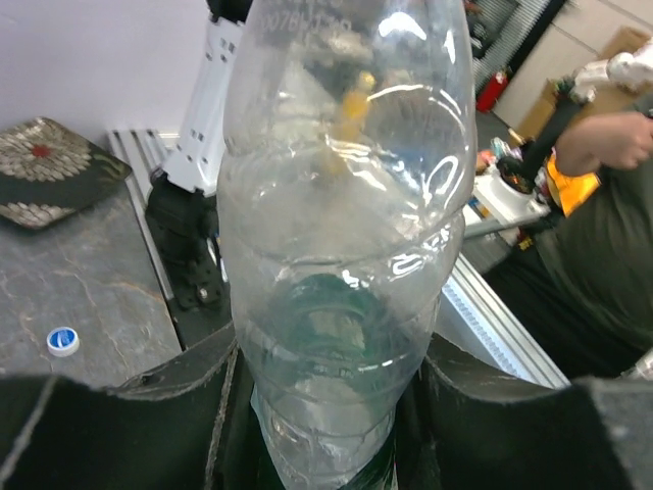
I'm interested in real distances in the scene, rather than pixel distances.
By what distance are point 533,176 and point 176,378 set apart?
1.020 meters

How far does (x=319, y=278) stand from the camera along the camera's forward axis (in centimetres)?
7.6

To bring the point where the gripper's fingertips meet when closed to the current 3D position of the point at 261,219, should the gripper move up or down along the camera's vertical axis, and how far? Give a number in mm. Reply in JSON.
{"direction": "up", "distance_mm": 24}

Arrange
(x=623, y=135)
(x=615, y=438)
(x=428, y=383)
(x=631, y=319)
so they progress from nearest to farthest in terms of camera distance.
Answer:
(x=615, y=438) → (x=428, y=383) → (x=623, y=135) → (x=631, y=319)

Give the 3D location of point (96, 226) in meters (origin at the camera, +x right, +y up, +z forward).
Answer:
(-0.351, 0.030, 0.589)

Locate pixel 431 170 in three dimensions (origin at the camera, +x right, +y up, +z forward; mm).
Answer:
(20, 15, 79)

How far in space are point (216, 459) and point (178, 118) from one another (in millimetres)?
833

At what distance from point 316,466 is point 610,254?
92.5 cm

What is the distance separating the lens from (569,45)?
123.57 inches

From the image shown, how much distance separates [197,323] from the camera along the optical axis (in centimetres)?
53.8

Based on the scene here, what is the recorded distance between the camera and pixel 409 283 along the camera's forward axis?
78mm

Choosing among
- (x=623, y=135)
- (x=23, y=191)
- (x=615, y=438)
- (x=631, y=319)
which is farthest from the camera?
(x=631, y=319)

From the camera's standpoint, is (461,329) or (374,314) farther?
(461,329)

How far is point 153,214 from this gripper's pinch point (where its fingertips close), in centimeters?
42.6

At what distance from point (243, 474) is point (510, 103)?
4.129 m

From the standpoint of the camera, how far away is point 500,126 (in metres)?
3.612

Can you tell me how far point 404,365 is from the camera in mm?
82

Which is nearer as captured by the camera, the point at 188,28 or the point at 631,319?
the point at 188,28

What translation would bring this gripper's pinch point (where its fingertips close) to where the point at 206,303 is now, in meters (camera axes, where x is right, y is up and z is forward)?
(-0.175, -0.062, 0.409)

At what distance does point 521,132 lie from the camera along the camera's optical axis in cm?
301.7

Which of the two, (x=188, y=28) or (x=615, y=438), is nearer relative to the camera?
(x=615, y=438)

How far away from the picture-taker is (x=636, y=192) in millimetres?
758

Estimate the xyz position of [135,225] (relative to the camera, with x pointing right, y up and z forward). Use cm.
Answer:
(-30.5, 3.3, 61.4)

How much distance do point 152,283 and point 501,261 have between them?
2.893 ft

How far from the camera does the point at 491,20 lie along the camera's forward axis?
329.1cm

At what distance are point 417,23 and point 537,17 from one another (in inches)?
158.09

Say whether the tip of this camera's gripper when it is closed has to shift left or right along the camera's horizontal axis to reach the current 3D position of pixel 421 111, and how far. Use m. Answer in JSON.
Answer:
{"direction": "right", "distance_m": 0.019}
